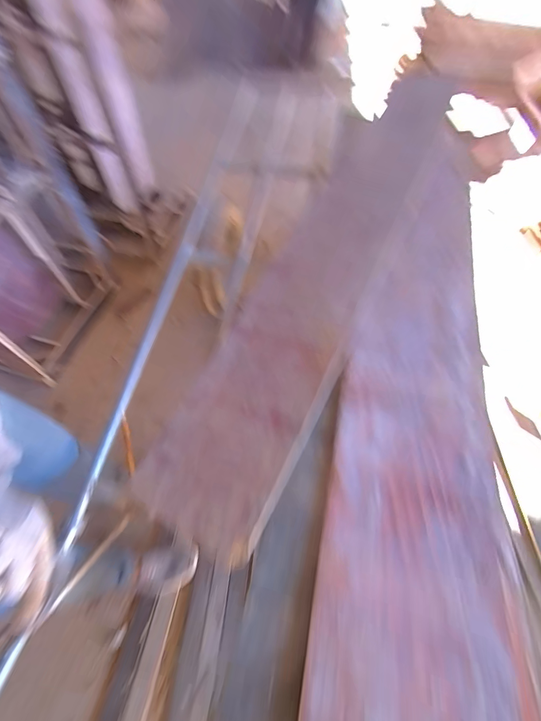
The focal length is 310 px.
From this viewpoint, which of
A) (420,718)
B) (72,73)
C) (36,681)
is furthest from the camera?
(72,73)

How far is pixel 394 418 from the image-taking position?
2.124 ft

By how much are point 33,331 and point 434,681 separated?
5.354 ft

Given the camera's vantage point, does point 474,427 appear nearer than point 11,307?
Yes

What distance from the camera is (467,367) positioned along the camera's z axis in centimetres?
66.4

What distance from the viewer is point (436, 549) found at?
51.7 centimetres

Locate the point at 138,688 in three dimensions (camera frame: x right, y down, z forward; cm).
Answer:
(-35.0, 86.8, 83.4)

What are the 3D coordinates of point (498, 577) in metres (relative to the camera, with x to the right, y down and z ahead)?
(0.355, 0.337, 0.489)

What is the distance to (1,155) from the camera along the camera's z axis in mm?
1059

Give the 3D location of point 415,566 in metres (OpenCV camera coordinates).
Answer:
(0.235, 0.333, 0.508)

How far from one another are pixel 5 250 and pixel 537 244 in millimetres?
2314

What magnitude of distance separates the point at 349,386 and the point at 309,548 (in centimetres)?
32.0

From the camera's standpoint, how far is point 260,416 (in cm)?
66.3

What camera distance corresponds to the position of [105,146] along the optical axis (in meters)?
1.173

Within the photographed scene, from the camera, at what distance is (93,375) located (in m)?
1.323

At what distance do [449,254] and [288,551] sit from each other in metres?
0.792

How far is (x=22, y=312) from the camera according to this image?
4.078ft

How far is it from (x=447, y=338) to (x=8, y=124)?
1.584 m

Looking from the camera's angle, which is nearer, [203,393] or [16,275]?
[203,393]

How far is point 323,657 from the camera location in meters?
0.457

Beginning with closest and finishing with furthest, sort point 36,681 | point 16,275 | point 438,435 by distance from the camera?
point 438,435, point 36,681, point 16,275

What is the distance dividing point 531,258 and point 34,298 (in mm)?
2206

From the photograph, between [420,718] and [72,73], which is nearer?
[420,718]
